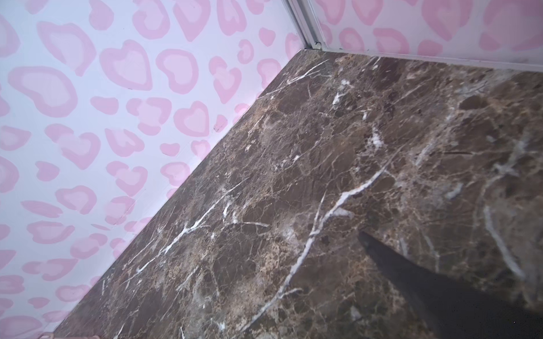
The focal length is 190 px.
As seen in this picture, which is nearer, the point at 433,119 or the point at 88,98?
the point at 433,119

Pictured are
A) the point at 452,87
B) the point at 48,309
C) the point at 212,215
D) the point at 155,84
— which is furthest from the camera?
the point at 48,309

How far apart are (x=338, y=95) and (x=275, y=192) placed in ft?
0.521

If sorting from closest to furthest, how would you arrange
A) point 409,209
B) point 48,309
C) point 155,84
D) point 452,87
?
point 409,209 → point 452,87 → point 155,84 → point 48,309

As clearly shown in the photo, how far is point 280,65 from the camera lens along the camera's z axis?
44.3 cm

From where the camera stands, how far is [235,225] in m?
0.262

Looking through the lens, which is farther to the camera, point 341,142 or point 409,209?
point 341,142

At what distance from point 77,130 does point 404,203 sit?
1.623 feet

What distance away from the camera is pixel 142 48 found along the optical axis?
33.0cm

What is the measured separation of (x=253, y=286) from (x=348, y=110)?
22.5 cm

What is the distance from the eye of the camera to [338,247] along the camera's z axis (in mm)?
175

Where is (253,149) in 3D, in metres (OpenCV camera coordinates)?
(-0.031, -0.032, 0.330)

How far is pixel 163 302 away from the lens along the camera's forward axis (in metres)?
0.266

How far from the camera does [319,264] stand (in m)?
0.176

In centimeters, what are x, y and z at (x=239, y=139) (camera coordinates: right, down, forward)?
(-6.3, -5.5, 37.5)

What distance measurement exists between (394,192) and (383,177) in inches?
0.66

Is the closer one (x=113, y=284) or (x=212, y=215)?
(x=212, y=215)

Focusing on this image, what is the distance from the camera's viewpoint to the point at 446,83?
199 millimetres

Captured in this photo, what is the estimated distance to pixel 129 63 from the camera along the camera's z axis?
33.0 centimetres

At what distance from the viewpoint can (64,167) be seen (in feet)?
1.144

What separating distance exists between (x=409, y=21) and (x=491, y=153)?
0.664 feet

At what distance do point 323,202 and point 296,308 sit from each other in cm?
9.5

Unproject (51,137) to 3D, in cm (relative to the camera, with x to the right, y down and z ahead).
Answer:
(-38.0, -5.1, 32.4)
